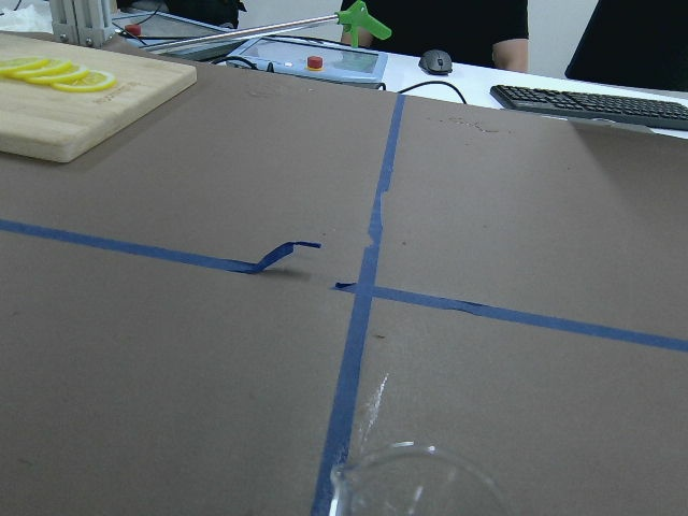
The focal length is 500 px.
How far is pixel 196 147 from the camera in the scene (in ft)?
1.394

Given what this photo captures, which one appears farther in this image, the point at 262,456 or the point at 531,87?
the point at 531,87

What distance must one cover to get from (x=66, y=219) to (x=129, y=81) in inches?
9.09

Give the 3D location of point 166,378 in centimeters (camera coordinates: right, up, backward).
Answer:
(-8.1, -5.5, -22.4)

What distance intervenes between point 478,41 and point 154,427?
135.1 cm

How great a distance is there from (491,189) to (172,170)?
263mm

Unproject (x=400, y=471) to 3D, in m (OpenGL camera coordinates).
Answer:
(0.022, -0.087, -0.200)

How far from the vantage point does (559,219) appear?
1.302ft

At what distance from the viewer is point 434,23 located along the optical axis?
4.307ft

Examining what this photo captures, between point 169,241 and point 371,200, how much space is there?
155mm

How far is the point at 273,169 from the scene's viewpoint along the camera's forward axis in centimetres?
41.0

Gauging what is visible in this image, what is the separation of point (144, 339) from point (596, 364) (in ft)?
0.764

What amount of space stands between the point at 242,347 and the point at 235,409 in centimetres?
3.6

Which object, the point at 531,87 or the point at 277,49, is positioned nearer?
the point at 277,49

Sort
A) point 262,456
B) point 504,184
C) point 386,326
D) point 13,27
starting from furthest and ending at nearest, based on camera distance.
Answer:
point 13,27, point 504,184, point 386,326, point 262,456

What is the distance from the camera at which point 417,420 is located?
22.2 cm

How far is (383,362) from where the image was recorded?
248 mm

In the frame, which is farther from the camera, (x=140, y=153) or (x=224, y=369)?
(x=140, y=153)

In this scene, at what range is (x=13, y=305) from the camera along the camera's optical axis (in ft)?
0.818

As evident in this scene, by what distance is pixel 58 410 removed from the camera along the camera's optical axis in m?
0.205

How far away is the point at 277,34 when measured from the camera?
3.613ft

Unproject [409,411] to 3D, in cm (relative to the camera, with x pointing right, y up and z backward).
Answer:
(2.9, -7.0, -22.5)

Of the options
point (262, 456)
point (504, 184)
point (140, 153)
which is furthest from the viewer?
point (504, 184)
